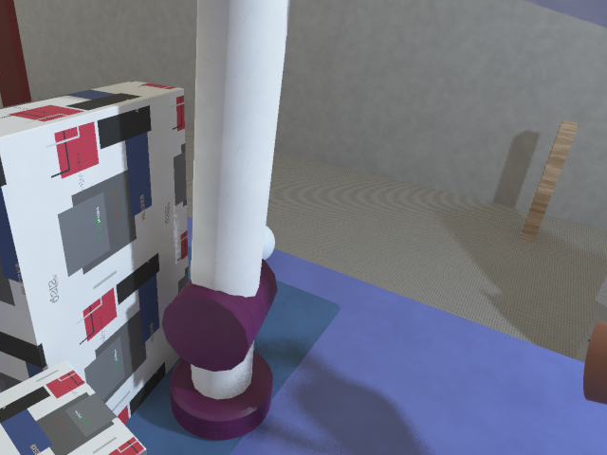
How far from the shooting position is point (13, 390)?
0.919 feet

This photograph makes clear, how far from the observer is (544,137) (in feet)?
8.53

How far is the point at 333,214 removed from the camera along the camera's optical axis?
8.097ft

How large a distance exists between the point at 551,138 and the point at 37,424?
2.86m

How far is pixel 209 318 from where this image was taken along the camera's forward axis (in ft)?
1.23

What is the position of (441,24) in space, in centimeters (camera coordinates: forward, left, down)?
(259.6, -78.1, -115.7)

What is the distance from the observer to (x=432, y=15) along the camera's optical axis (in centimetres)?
259.8

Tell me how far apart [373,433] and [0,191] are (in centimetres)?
40.3

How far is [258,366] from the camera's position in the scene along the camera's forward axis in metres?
0.48

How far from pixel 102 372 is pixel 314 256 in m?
1.68

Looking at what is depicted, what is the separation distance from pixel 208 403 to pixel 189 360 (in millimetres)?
58

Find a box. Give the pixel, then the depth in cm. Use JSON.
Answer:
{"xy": [71, 232], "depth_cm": 30.9}

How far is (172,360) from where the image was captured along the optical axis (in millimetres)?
507

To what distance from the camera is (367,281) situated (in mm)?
1909

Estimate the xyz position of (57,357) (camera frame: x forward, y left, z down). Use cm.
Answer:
(32.3, 18.4, 9.8)

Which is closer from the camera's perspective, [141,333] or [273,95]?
[273,95]

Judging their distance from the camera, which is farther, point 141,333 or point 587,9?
point 141,333

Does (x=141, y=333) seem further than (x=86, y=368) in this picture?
Yes
